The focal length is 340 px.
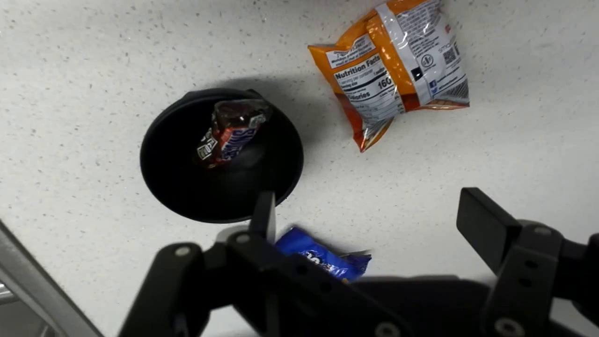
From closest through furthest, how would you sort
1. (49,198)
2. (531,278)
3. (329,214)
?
(531,278)
(49,198)
(329,214)

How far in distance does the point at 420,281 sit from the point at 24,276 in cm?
43.7

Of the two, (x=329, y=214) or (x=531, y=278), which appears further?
(x=329, y=214)

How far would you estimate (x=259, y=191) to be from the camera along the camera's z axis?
29.0 cm

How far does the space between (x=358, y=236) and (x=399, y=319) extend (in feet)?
1.16

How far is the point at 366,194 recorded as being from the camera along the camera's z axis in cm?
37.9

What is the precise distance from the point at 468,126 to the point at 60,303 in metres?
0.50

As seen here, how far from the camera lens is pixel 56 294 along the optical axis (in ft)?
1.29

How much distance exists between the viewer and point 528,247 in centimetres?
10.8

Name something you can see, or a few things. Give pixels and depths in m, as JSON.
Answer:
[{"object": "black bowl", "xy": [187, 189], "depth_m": 0.276}]

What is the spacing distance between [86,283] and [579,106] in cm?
56.8

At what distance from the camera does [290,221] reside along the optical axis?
38.6cm

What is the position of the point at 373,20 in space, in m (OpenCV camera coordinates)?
(0.051, -0.105, 0.244)

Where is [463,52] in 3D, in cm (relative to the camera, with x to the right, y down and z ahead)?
(13.8, -10.0, 29.3)

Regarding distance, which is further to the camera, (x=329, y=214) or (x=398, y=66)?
(x=329, y=214)

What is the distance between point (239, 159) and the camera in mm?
293

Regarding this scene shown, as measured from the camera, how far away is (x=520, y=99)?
13.18 inches

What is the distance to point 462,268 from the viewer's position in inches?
19.87
